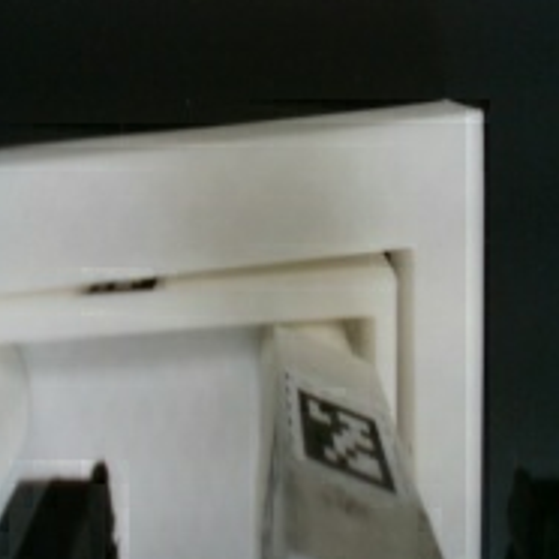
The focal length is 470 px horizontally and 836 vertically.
What distance separates point x=55, y=332 from the camera? I need it in m. Tell me briefly. The distance between the lens and point x=55, y=332 is 0.139 m.
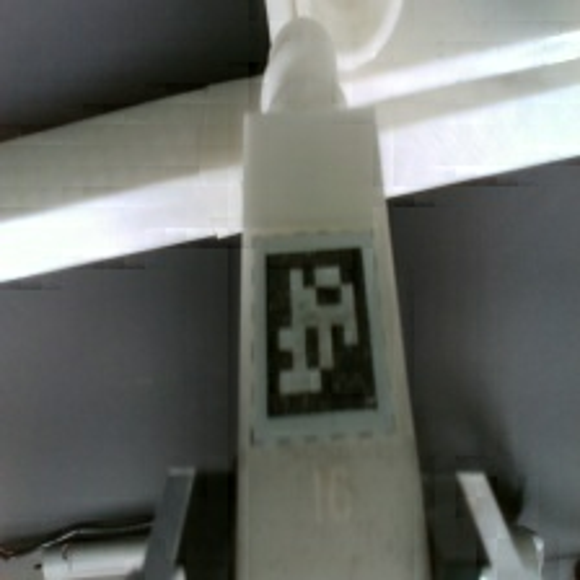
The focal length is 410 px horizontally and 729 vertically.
What distance separates point x=221, y=231 from the camera? I need it in m. Tell me briefly. The distance between the lens and point x=221, y=231 is 0.170 m.
